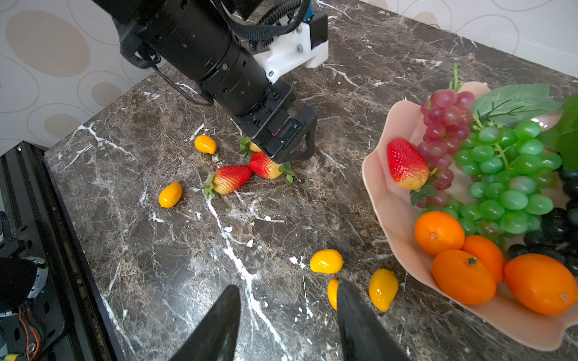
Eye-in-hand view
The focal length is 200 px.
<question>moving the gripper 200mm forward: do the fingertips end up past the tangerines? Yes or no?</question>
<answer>yes</answer>
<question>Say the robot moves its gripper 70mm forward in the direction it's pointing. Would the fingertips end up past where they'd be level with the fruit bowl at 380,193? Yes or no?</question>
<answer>no</answer>
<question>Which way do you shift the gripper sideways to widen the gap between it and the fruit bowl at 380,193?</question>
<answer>left</answer>
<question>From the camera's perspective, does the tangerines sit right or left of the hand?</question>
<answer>right</answer>
